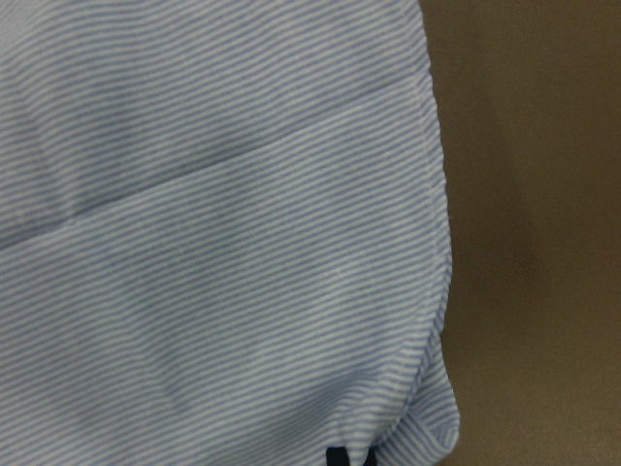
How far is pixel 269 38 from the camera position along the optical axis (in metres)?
0.162

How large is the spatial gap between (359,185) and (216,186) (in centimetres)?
5.2

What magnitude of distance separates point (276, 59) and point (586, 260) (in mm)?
135

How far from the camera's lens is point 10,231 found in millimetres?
155

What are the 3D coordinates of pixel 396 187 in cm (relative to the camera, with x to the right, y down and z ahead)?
(3.1, -1.6, 16.4)

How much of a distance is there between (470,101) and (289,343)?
4.31 inches

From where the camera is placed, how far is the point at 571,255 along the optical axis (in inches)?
6.48

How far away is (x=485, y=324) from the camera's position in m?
0.165

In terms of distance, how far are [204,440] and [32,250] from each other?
0.294 ft

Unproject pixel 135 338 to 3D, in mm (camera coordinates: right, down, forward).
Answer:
(-62, 38, 158)

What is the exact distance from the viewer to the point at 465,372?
16.5 centimetres

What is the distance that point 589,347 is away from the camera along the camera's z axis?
0.165 m

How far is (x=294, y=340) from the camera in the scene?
16.3 centimetres

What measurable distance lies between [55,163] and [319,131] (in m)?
0.092

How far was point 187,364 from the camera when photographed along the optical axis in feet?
0.531

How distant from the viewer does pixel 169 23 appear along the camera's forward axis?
0.525ft

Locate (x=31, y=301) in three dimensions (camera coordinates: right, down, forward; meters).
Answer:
(-0.098, 0.024, 0.156)

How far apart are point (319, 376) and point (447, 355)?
0.158 feet
